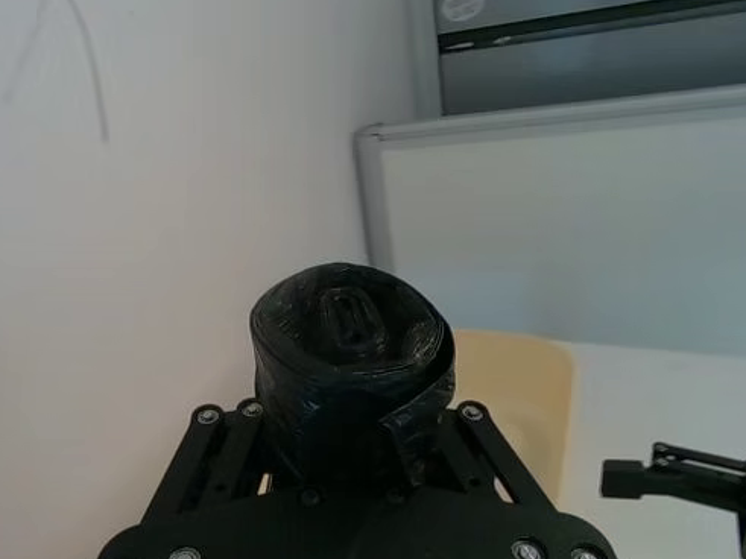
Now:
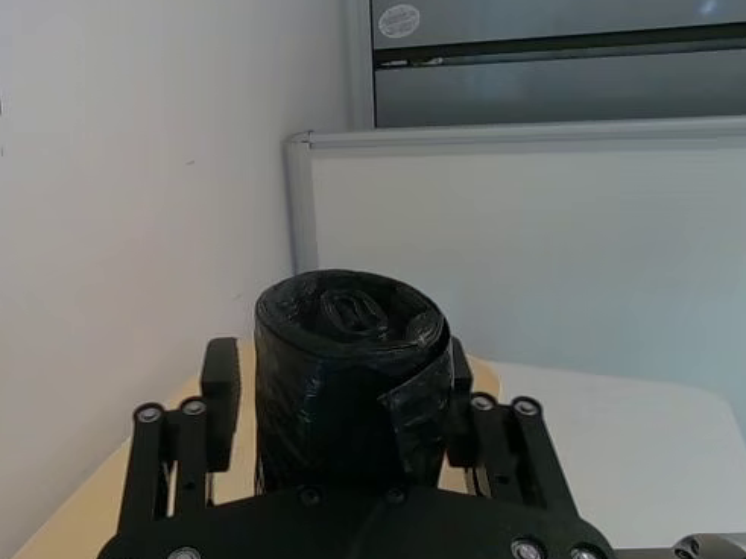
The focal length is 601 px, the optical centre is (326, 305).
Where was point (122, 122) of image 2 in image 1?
[208, 140]
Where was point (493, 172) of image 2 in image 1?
[562, 154]
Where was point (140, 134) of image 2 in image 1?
[224, 148]
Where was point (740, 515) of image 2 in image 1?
out of view
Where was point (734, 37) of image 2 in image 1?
out of view
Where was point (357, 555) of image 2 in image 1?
on the gripper
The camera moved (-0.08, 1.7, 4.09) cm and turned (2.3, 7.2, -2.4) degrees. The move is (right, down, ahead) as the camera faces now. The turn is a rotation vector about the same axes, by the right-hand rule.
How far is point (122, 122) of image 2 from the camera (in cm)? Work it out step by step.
Same point in image 1: (208, 140)
Lens distortion: small
With the camera's turn undone = (208, 140) rotated by (-2.3, -7.2, 2.4) degrees = (136, 154)
Shift in y = 154 − 122 = 32 px
Pixels from centre = 154 − 305 = -151 px
Depth = (focal length × move down − pixels from centre × move ahead) ÷ shift = (601 × 1.7 − (-151) × 4.09) ÷ 32 = (1021.7 − (-617.59)) ÷ 32 = 1639.29 ÷ 32 = 51.2 cm
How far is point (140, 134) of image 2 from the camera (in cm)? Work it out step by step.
Same point in image 1: (224, 148)
Lens distortion: small
With the camera's turn undone = (224, 148) rotated by (-2.3, -7.2, 2.4) degrees = (152, 164)
Shift in y = 164 − 134 = 30 px
Pixels from centre = 164 − 305 = -141 px
Depth = (focal length × move down − pixels from centre × move ahead) ÷ shift = (601 × 1.7 − (-141) × 4.09) ÷ 30 = (1021.7 − (-576.69)) ÷ 30 = 1598.39 ÷ 30 = 53.3 cm
